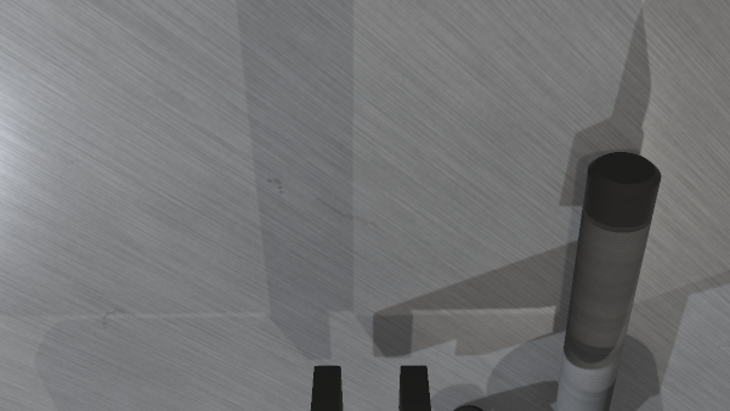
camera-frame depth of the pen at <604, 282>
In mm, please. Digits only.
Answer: 105
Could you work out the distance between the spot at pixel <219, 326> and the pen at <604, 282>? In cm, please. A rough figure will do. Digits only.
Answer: 7
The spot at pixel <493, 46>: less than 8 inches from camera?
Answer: yep
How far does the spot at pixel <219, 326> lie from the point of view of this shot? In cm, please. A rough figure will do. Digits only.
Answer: 13
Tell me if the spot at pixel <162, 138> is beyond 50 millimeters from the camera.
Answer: yep
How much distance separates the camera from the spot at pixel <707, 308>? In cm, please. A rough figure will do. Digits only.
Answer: 12
